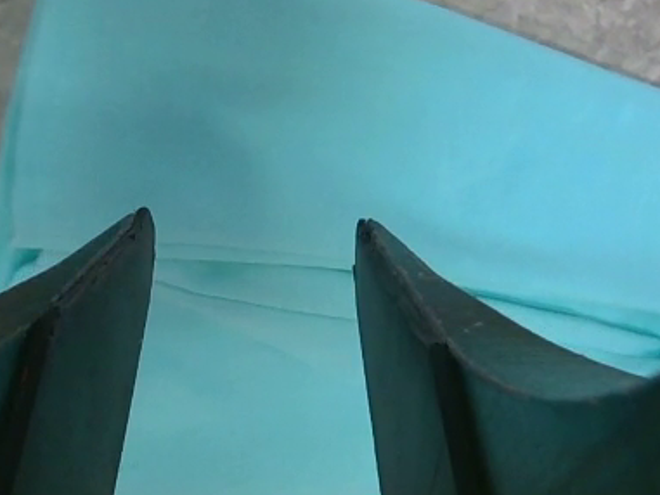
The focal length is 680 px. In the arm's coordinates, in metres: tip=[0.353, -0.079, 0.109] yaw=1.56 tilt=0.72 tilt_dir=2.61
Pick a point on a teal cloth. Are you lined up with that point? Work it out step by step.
Teal cloth: pixel (219, 78)
Where the gripper would land if lowered vertically: (154, 132)
Error right in the picture ≈ 0.024 m
Error up in the picture ≈ 0.018 m
Picture right, in the arm's axes = (cos(yaw), sin(yaw)) = (cos(1.56), sin(1.56)) = (0.011, 1.000)
Picture up, in the arm's axes = (-sin(yaw), cos(yaw)) = (-1.000, 0.011)
Move = error right · picture right + error up · picture up = 0.024 · (0.011, 1.000) + 0.018 · (-1.000, 0.011) = (-0.018, 0.024) m
Goal = tip + move = (0.353, -0.079) + (-0.018, 0.024) = (0.335, -0.055) m
Distance to move = √((-0.018)² + 0.024²) = 0.030 m
Lined up (within 0.02 m)? 0.030 ≥ 0.02, so no
